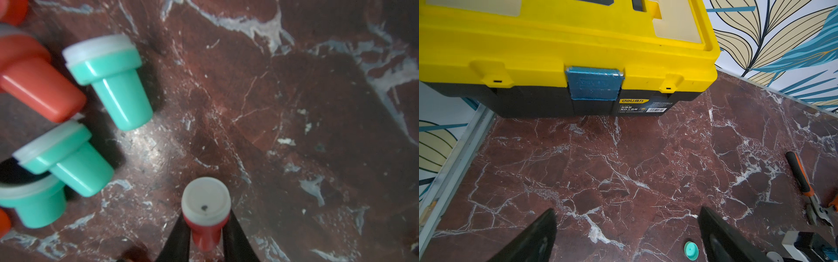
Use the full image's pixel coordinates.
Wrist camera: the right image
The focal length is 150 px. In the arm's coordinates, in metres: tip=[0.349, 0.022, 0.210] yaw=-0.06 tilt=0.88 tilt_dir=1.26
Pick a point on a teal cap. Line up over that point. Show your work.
Teal cap: at (691, 251)
Going straight down, the gripper lands at: (598, 199)
Offset right in the picture ~ 0.183 m
Offset up in the picture ~ -0.087 m
Picture right, in the arm's axes = (cos(yaw), sin(yaw)) = (cos(-0.06), sin(-0.06)) = (0.998, -0.060)
Picture up, in the arm's axes = (-sin(yaw), cos(yaw)) = (0.060, 0.998)
Move = offset right * picture right + offset up * picture up = 0.183 * (0.998, -0.060) + (-0.087) * (0.060, 0.998) = (0.177, -0.098) m
Goal = tip + move = (0.349, 0.022) + (0.177, -0.098) = (0.526, -0.076) m
Distance to move = sqrt(0.177**2 + (-0.098)**2) = 0.202 m
Lined up to begin with (within 0.02 m)? 0.202 >= 0.02, so no
